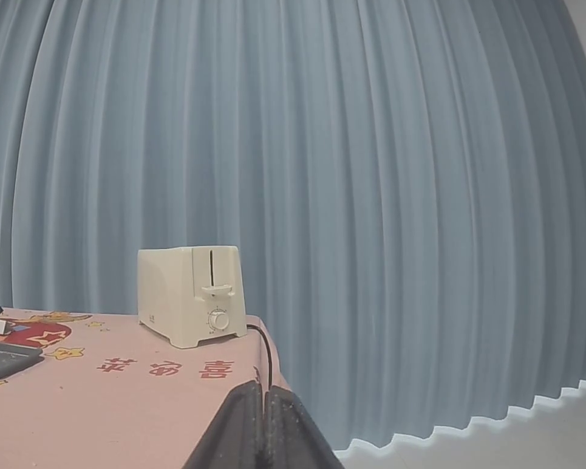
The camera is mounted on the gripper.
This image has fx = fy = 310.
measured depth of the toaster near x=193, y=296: 0.48m
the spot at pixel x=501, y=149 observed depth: 1.33m
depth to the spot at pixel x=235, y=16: 1.26m
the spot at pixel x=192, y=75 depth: 1.20m
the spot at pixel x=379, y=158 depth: 1.28m
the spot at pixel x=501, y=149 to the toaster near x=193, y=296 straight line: 1.51m
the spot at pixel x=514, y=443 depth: 1.10m
